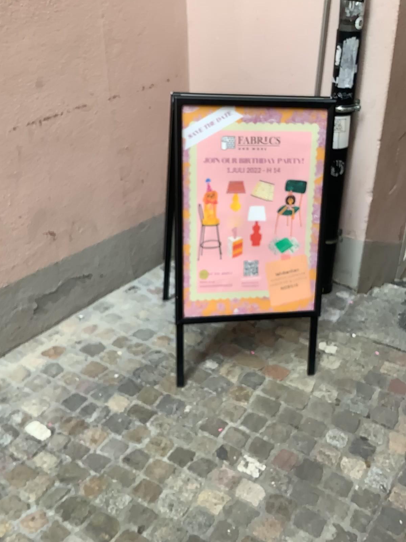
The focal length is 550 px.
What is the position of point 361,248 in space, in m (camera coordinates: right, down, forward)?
(0.90, -0.13, 3.09)

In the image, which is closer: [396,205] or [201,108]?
[201,108]

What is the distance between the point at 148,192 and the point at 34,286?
842mm

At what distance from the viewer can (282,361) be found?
246 cm

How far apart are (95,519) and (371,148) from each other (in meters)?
2.03

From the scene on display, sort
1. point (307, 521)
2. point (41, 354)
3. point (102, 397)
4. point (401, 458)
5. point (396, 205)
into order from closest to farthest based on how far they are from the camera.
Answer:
1. point (307, 521)
2. point (401, 458)
3. point (102, 397)
4. point (41, 354)
5. point (396, 205)

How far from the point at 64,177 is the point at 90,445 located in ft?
3.75

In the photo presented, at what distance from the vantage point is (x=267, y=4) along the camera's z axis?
2551 mm

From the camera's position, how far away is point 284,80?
2.70m

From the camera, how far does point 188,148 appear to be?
2.09m

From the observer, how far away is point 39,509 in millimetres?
1714

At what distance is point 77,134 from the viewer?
240cm

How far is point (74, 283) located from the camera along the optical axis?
8.74ft

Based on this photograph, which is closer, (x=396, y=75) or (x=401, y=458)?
(x=401, y=458)

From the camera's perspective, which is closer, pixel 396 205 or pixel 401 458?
pixel 401 458

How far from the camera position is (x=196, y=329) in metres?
2.53

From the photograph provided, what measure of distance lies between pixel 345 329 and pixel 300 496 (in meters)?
1.13

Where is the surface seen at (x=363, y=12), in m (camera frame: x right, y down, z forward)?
(0.68, -1.09, 2.30)

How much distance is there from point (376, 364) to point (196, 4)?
6.39ft

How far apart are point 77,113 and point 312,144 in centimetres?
101

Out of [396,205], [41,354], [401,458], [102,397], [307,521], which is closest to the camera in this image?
[307,521]

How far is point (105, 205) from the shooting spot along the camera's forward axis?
2.69 meters

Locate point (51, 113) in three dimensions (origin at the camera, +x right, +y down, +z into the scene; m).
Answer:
(-0.62, -0.64, 2.25)
